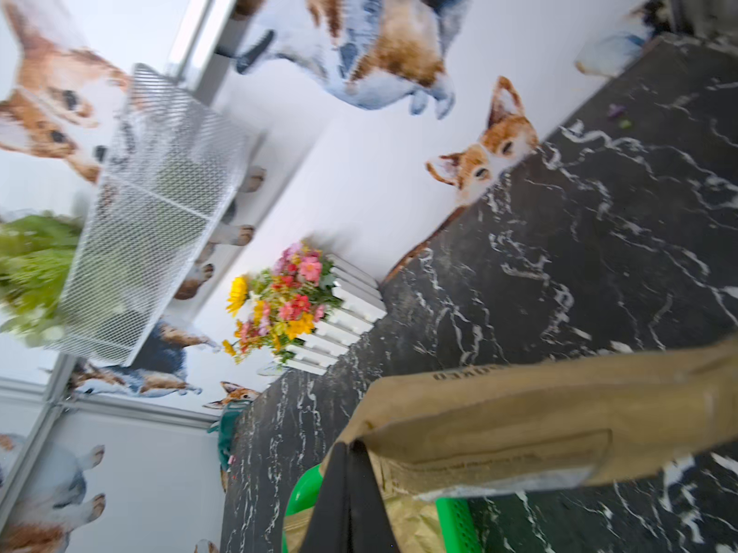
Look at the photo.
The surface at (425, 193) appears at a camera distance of 21 inches.
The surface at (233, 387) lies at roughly 33 inches from the camera.
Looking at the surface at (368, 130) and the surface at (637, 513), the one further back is the surface at (368, 130).
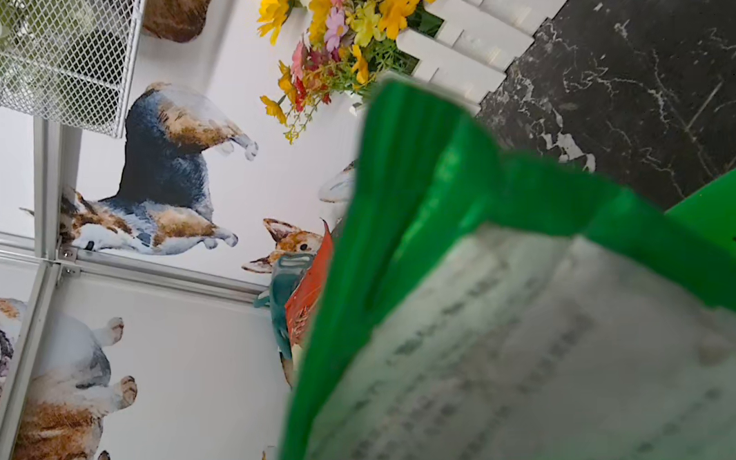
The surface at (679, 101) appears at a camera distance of 14 inches.
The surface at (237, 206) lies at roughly 28 inches from the camera.
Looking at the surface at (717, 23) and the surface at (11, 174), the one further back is the surface at (11, 174).
